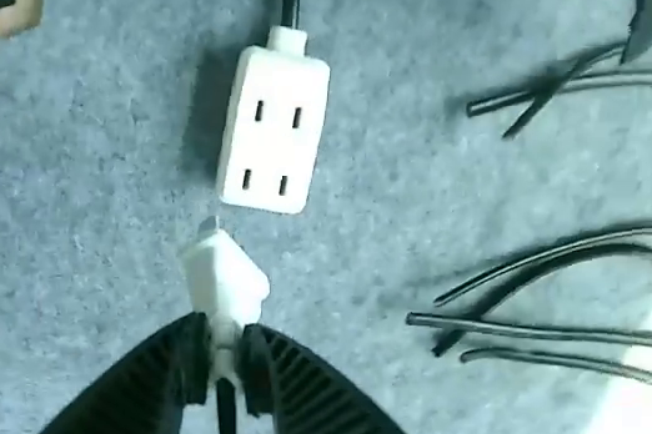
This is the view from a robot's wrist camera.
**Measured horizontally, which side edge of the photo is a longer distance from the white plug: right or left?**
Right.

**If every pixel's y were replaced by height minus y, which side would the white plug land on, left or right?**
Left.

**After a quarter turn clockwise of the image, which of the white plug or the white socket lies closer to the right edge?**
The white socket.

